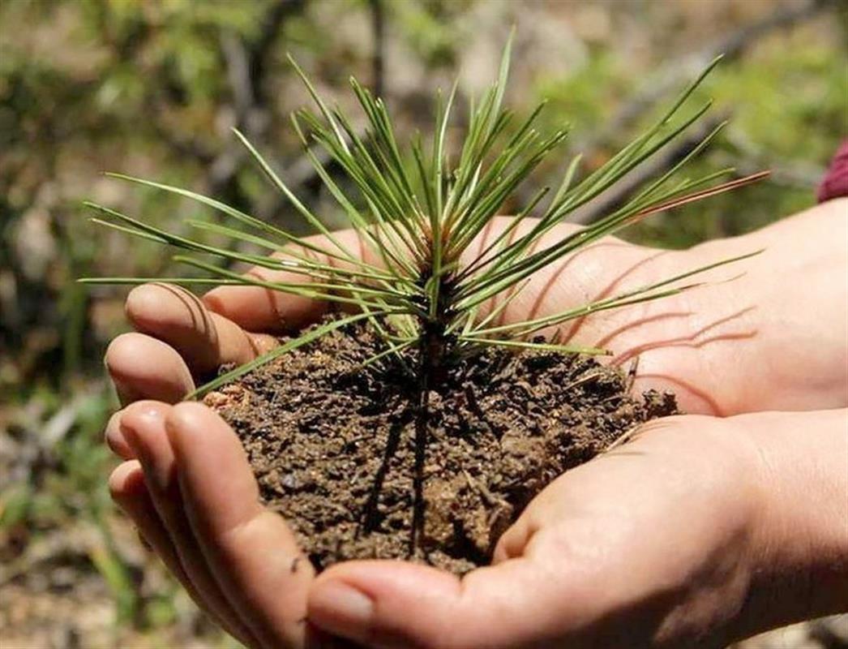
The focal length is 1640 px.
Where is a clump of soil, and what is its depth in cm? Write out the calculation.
Pixel: (371, 443)
Opposite edges: (250, 457), (674, 409)
Span in pixels = sqrt((674 - 250)^2 + (457 - 409)^2) = 427 px
Real span: about 9.5 cm
Distance from the camera = focal length * real span / span in pixels = 1640 * 9.5 / 427 = 36.5 cm
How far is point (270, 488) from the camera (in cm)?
34.9
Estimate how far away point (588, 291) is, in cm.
43.2
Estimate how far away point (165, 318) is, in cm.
38.1
